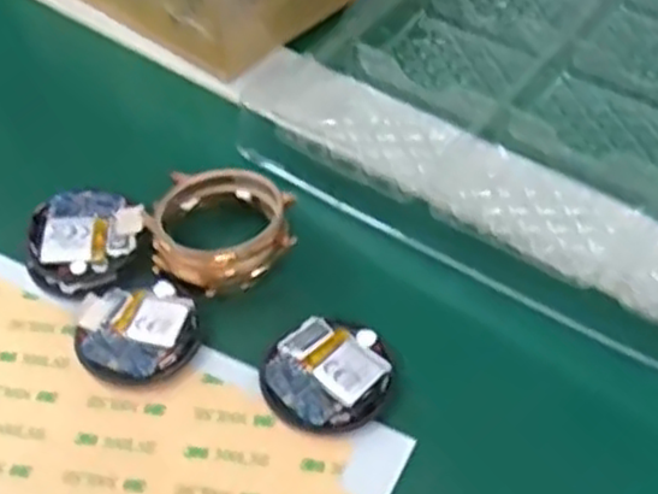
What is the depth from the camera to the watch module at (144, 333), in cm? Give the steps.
Edges: (74, 333), (200, 333)
Actual size parallel to the image plane ≈ 4.3 cm
Apparent size = 200 - 74 = 126 px
Focal length ≈ 850 px
Distance = focal length × actual size / apparent size = 850 × 4.3 / 126 = 29.0 cm
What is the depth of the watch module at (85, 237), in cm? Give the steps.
Edges: (27, 231), (145, 231)
Actual size parallel to the image plane ≈ 4.3 cm
Apparent size = 145 - 27 = 118 px
Distance = focal length × actual size / apparent size = 850 × 4.3 / 118 = 31.0 cm
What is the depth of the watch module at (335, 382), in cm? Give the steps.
Edges: (259, 375), (393, 375)
Actual size parallel to the image plane ≈ 4.3 cm
Apparent size = 393 - 259 = 134 px
Distance = focal length × actual size / apparent size = 850 × 4.3 / 134 = 27.3 cm
